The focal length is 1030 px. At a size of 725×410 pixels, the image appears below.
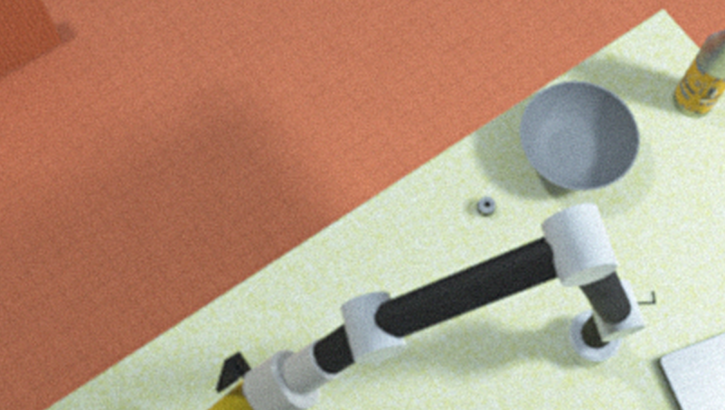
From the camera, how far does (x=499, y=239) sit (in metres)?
1.36

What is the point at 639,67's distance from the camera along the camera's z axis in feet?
4.81

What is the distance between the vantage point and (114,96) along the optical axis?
2398mm

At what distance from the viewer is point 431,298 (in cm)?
95.1
